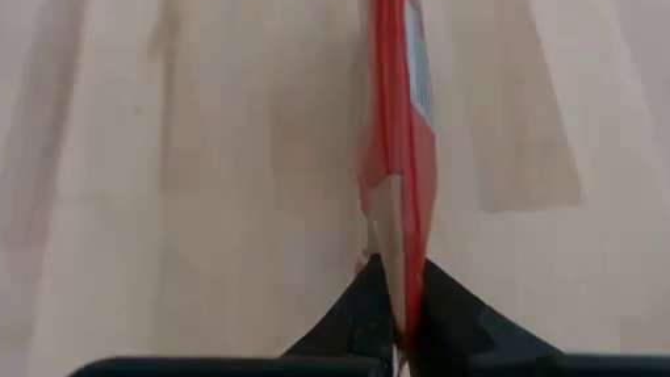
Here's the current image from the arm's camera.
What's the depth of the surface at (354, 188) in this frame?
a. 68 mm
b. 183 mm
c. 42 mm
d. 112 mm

b

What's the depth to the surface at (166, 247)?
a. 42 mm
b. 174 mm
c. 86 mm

b

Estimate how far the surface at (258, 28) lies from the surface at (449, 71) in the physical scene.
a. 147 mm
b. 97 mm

b

